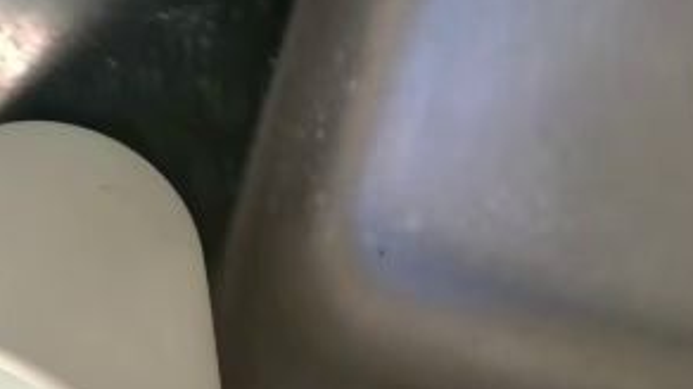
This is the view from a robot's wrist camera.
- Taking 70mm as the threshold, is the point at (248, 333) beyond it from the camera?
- yes
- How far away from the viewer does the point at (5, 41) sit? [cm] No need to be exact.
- I'd say 13cm.
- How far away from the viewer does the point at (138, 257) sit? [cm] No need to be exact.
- 11cm from the camera.
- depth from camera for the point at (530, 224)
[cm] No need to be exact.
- It's about 15cm away.
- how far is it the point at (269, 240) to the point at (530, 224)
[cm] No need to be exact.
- That's roughly 5cm.
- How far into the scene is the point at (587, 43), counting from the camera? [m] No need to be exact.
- About 0.13m.
